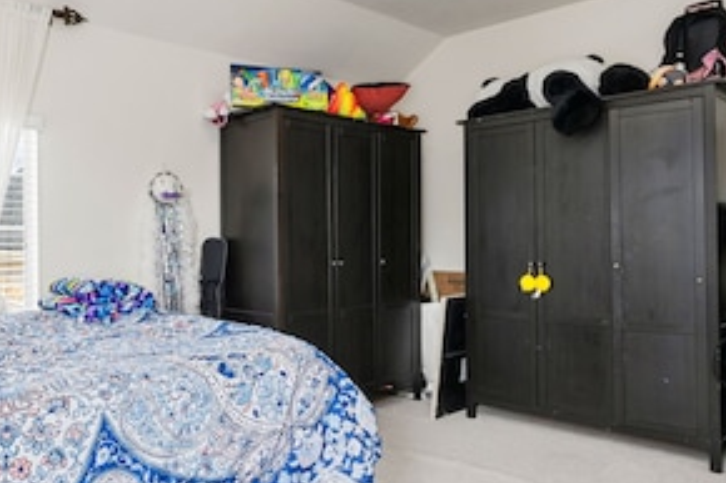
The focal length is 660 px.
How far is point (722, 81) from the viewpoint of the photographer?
363cm

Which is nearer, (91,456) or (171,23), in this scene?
(91,456)

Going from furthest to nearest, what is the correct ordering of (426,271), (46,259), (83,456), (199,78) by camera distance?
1. (426,271)
2. (199,78)
3. (46,259)
4. (83,456)

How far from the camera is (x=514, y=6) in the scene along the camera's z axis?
454cm

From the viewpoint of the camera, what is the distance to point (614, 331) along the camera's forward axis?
3928mm

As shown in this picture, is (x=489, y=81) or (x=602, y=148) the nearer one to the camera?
(x=602, y=148)

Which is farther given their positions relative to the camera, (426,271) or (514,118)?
(426,271)

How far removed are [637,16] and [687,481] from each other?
2695mm

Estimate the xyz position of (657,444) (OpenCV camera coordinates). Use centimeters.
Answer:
(160, 113, 398)

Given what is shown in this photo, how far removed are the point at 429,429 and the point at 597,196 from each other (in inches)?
66.3

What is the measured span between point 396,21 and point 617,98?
5.31 feet

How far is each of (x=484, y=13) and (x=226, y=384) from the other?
374 centimetres

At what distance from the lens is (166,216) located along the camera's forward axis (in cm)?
394

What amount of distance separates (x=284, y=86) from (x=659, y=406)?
292 cm

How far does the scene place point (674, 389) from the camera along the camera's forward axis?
3743 mm

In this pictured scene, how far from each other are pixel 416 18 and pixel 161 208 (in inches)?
88.0

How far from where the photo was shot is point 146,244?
3857 millimetres

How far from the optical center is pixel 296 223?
4.06 m

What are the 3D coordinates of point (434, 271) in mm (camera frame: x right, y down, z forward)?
(497, 227, 5177)

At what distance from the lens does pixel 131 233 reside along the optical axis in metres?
3.81

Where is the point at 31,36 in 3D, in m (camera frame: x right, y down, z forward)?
(-1.74, -1.07, 3.22)

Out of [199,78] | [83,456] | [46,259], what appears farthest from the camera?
[199,78]

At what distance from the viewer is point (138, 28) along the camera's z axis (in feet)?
12.3
